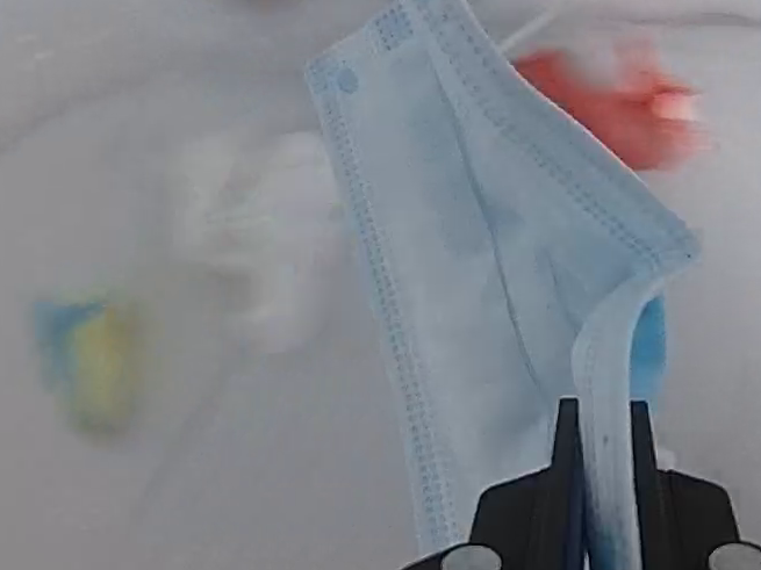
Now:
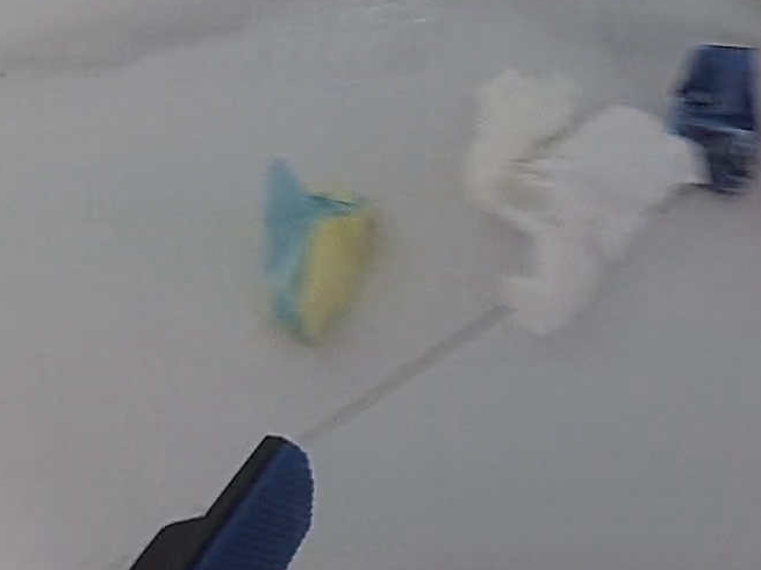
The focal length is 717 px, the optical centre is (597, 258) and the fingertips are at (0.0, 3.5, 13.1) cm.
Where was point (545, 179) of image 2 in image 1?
[248, 219]
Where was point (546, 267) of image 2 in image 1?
[268, 295]
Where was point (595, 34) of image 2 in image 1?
[263, 73]
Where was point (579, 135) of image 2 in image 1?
[269, 169]
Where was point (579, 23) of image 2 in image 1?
[247, 69]
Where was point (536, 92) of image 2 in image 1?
[219, 146]
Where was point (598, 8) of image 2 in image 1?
[260, 49]
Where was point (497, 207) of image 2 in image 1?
[212, 259]
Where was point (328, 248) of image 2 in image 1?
[99, 347]
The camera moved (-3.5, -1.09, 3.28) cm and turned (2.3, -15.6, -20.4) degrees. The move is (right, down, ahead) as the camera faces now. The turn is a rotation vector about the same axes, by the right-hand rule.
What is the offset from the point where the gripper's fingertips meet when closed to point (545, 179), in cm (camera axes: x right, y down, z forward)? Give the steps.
Same point in image 1: (248, 219)
Lens distortion: too large to triangulate
Depth by eye ≈ 24.1 cm
Right of the camera = (x - centre x) · depth / focal length = (545 - 597) · 24.1 / 717 = -1.7 cm
Down from the camera = (y - centre y) · depth / focal length = (179 - 258) · 24.1 / 717 = -2.7 cm
Offset = (right, down, depth) - fingertips = (-1.7, -2.7, 24.1) - (0.0, 3.5, 13.1) = (-1.7, -6.2, 11.0) cm
Would closing now pinch that exact spot? no
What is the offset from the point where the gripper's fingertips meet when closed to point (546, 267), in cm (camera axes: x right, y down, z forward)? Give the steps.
Same point in image 1: (268, 295)
Lens distortion: too large to triangulate
Depth by eye ≈ 23.6 cm
Right of the camera = (x - centre x) · depth / focal length = (546 - 597) · 23.6 / 717 = -1.7 cm
Down from the camera = (y - centre y) · depth / focal length = (267 - 258) · 23.6 / 717 = 0.3 cm
Offset = (right, down, depth) - fingertips = (-1.7, 0.3, 23.6) - (0.0, 3.5, 13.1) = (-1.7, -3.2, 10.5) cm
Would closing now pinch that exact spot? no
